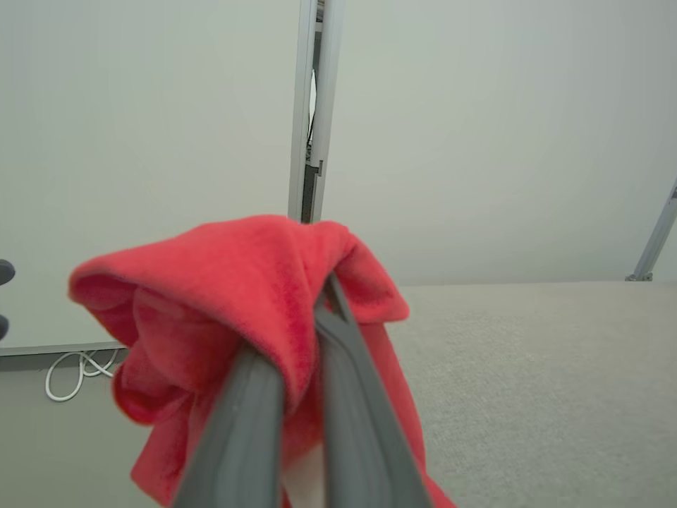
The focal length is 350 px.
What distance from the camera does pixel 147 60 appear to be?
0.554 m

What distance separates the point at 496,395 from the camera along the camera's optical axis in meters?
0.344

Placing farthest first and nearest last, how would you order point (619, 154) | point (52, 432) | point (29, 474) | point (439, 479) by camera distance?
point (619, 154), point (52, 432), point (29, 474), point (439, 479)

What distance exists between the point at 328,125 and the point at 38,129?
20.63 inches

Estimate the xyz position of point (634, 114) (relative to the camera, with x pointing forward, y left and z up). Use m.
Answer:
(0.885, -0.730, 0.344)

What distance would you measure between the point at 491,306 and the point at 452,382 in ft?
0.626

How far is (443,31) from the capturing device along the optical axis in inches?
26.57

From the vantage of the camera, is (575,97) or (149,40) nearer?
(149,40)

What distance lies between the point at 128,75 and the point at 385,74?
47.0 cm

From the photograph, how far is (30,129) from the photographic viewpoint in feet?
1.763

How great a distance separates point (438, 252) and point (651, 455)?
0.635 metres

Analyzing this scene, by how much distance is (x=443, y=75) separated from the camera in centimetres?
71.2

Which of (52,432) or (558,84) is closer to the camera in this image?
(52,432)

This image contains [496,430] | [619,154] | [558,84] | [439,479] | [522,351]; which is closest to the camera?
[439,479]

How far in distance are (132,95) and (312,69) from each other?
33.0cm

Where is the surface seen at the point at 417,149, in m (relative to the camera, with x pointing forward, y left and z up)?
(0.767, -0.170, 0.227)

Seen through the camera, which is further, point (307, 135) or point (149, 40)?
point (307, 135)

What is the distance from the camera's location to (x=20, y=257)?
1.999ft

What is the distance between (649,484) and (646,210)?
106.0 centimetres

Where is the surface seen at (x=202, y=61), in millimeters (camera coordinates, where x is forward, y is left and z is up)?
(580, 239, 339)

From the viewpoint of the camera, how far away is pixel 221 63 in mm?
592

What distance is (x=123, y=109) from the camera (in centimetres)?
57.2

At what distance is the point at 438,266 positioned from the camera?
0.925 metres
